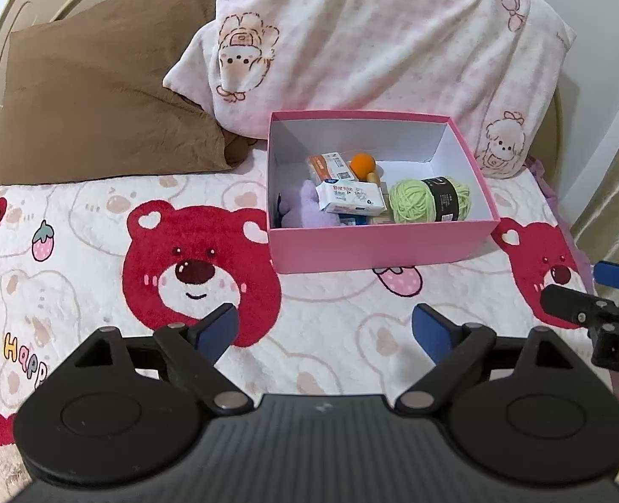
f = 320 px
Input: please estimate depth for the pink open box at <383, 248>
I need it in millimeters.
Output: 375 millimeters.
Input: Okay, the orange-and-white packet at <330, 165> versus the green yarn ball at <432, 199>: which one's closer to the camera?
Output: The green yarn ball.
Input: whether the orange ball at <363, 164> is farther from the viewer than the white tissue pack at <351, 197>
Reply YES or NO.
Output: YES.
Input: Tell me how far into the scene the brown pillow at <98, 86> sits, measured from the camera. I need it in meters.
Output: 0.396 meters.
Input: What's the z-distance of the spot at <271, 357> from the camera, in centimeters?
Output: 35.3 centimeters.
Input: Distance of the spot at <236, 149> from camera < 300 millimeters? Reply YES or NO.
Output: NO.
